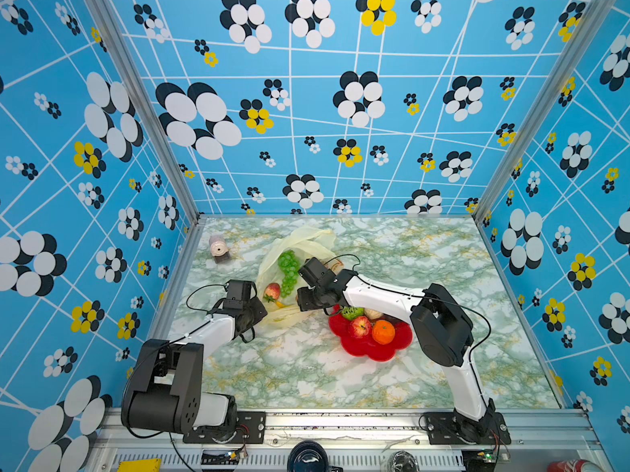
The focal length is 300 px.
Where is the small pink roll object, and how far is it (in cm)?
(218, 245), 102.2 cm
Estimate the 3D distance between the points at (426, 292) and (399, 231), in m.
0.650
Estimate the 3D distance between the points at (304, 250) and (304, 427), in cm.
48.7
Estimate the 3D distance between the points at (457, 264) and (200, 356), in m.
0.925
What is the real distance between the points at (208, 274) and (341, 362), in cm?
55.0
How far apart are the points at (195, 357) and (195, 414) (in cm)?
10.0
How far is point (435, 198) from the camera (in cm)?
120.0
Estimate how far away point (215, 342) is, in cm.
57.8
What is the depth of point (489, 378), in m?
0.830
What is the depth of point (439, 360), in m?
0.551
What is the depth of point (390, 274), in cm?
104.7
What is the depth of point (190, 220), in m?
1.248
